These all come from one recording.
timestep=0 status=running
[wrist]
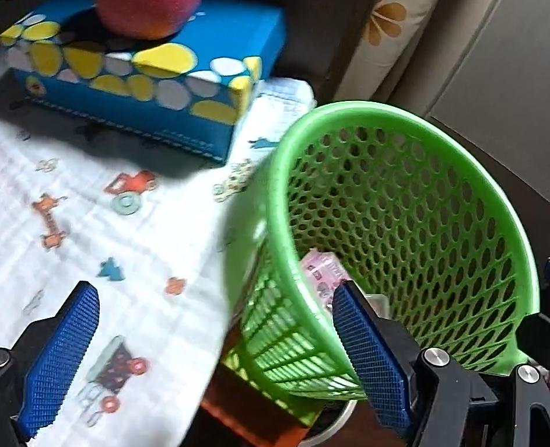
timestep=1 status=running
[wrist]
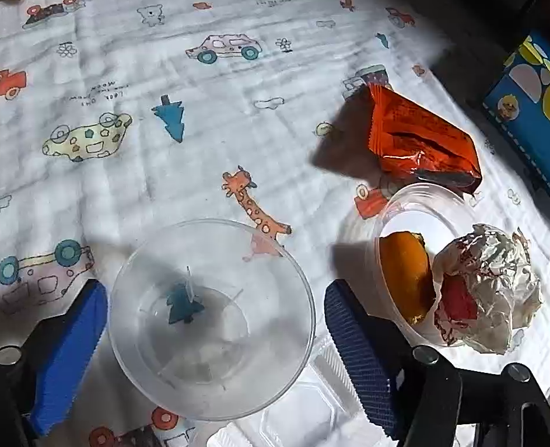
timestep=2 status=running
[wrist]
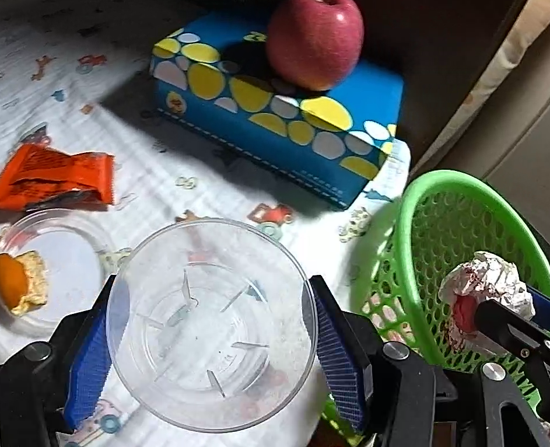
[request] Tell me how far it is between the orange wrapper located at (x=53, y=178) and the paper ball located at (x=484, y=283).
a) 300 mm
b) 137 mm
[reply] a)
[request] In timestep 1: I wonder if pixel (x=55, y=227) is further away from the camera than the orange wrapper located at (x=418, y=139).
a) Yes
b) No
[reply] b)
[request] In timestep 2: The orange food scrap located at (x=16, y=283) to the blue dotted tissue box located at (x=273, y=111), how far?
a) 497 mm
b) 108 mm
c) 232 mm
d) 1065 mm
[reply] c)
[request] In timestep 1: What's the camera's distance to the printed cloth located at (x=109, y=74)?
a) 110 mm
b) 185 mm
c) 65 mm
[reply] b)
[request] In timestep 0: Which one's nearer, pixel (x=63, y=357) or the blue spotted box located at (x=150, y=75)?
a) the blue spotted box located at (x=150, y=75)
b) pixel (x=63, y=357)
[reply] b)
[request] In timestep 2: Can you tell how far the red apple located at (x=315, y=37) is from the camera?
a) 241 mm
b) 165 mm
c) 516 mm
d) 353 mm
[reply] a)
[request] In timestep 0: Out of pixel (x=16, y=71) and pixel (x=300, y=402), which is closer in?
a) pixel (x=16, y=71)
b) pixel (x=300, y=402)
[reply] a)
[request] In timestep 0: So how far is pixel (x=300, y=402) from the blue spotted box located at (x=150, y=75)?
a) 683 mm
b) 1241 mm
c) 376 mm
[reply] c)
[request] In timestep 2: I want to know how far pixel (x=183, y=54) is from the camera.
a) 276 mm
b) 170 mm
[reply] a)
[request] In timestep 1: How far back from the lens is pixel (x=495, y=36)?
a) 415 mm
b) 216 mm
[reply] a)
